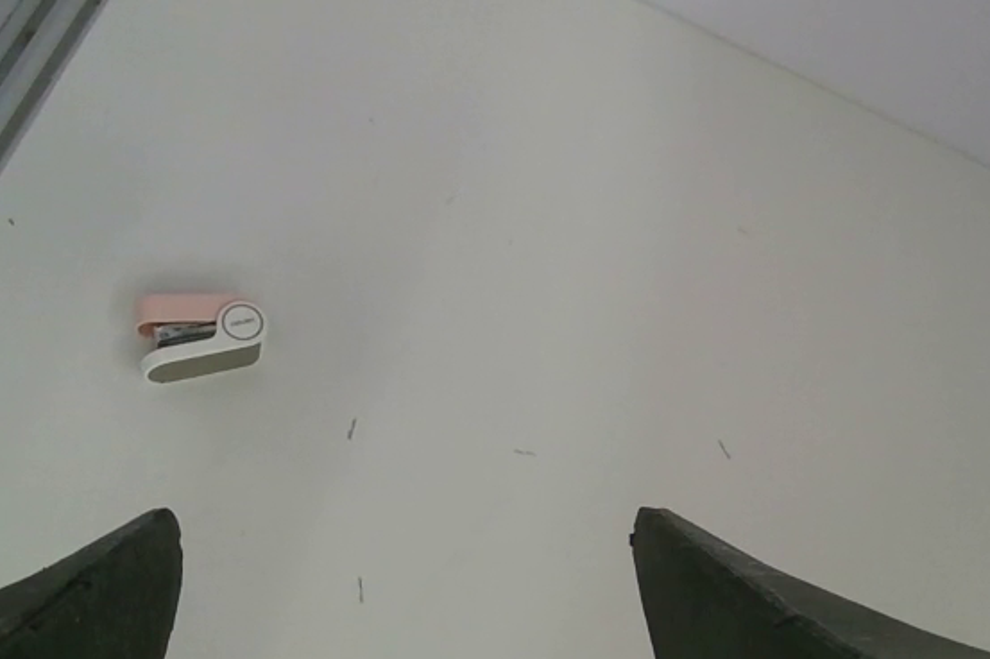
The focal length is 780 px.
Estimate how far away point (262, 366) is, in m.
0.42
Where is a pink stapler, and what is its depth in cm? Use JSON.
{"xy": [203, 330], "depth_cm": 39.6}
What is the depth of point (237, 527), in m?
0.39
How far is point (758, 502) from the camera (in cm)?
47.5
